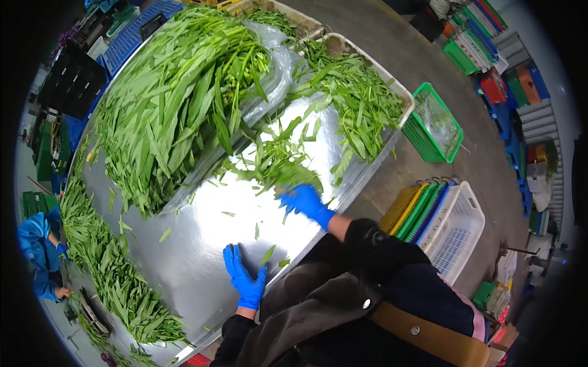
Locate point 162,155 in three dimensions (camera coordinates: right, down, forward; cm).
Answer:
(-27.2, -5.4, 29.7)

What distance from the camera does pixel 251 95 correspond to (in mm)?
379

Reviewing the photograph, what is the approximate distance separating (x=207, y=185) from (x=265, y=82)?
32.4 centimetres

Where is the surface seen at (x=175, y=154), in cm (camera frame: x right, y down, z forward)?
(-25.2, -5.7, 31.5)

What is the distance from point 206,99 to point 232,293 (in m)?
0.546

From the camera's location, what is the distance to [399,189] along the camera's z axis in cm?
136.4

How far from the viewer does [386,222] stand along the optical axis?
120.2 cm

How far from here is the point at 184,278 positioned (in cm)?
47.4

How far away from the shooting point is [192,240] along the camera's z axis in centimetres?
48.7

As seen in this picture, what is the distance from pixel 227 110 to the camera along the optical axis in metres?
0.371

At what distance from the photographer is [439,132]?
114.3 cm

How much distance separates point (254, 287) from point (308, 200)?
27.1 centimetres

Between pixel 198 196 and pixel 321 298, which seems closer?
pixel 321 298

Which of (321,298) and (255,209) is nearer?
(321,298)

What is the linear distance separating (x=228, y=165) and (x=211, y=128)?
157mm

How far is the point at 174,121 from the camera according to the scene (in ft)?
0.916

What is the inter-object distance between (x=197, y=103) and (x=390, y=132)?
538mm

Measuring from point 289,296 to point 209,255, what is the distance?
27.8cm

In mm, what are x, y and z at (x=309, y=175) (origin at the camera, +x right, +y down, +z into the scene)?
(22, -17, 480)

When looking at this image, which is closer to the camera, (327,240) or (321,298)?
(321,298)

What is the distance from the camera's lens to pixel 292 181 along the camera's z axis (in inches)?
17.77
